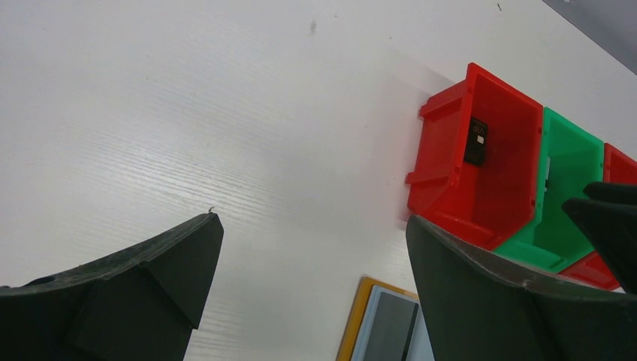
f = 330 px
Input: For this image, determine the depth of the spot at x=546, y=31.
[A] 864 mm
[B] 324 mm
[C] 529 mm
Output: [C]
Input: For this image, determine the depth of the spot at x=513, y=74.
[A] 4434 mm
[B] 2119 mm
[C] 1013 mm
[D] 484 mm
Output: [D]
Input: For this image, determine the depth of the spot at x=49, y=153.
[A] 253 mm
[B] 145 mm
[C] 84 mm
Output: [A]
Input: For this image, determine the depth of the spot at x=544, y=137.
[A] 370 mm
[B] 187 mm
Output: [A]
Input: For this image, determine the depth of the spot at x=533, y=168.
[A] 539 mm
[B] 358 mm
[C] 237 mm
[D] 157 mm
Output: [B]
Input: For this image, determine the depth of the spot at x=455, y=172.
[A] 2440 mm
[B] 619 mm
[C] 312 mm
[D] 1229 mm
Output: [C]
Input: Is distance camera to the spot at x=126, y=280 smaller than 200 mm?
[A] Yes
[B] No
Output: [A]
Input: What's the spatial distance between the spot at x=533, y=168 and the spot at x=544, y=137?
[A] 79 mm
[B] 43 mm
Output: [B]
